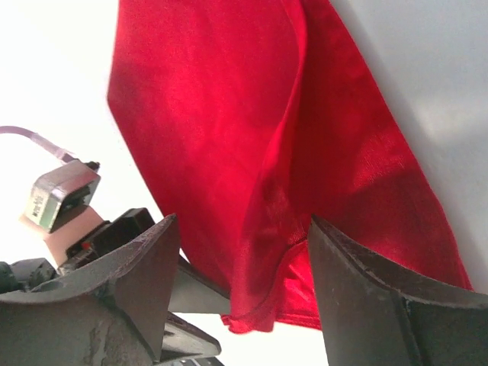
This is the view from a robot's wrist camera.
**Question:** The cloth near (258,127) closer than 0.7 inches to the fingertips? Return a boolean.
**Answer:** False

